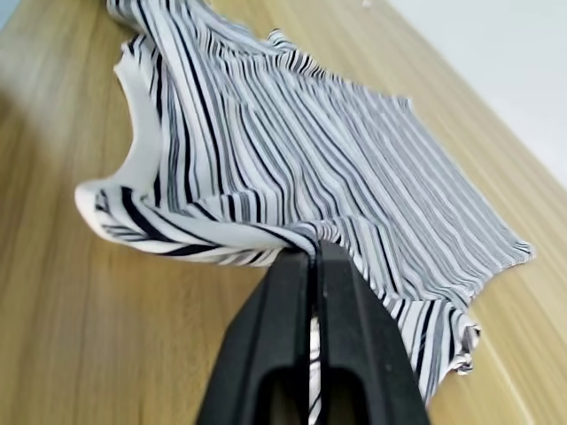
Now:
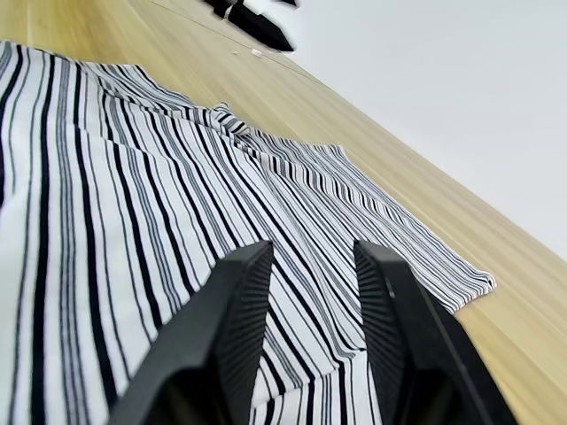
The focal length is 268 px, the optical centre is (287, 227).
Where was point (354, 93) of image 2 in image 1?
[467, 59]
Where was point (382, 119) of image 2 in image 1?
[491, 91]
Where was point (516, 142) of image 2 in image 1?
out of view
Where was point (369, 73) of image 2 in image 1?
[490, 40]
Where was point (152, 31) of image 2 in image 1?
out of view
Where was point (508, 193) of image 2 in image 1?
out of view
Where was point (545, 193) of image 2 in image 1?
out of view
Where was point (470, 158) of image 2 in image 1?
out of view
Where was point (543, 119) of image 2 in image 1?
out of view
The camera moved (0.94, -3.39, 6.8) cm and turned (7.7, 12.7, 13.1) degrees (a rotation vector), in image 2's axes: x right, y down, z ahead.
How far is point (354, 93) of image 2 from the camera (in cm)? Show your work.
In image 1: (467, 59)
Lens distortion: small
Without the rotation = (467, 59) rotated by (-7.7, -12.7, -13.1) degrees = (351, 94)
Parallax in x = 351 − 354 = -3 px, too small to triangulate
Estimated depth ≈ 72.1 cm
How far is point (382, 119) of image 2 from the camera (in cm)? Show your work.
In image 1: (491, 91)
Lens distortion: small
Without the rotation = (491, 91) rotated by (-7.7, -12.7, -13.1) degrees = (376, 117)
Parallax in x = 376 − 382 = -6 px, too small to triangulate
Estimated depth ≈ 68.7 cm
